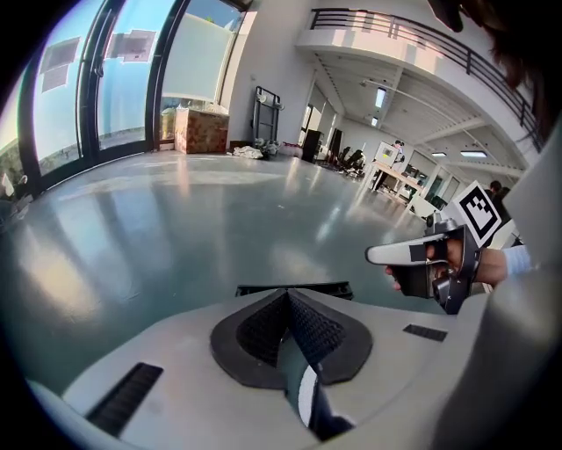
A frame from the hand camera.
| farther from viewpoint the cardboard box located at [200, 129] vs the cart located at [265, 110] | The cart |
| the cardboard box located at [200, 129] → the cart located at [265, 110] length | 122 cm |
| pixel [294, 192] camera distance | 89 cm |
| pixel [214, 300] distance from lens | 26 cm |
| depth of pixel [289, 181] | 106 cm |
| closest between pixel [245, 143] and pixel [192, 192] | Pixel [192, 192] |
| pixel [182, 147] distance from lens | 119 cm |
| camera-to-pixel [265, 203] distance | 66 cm |
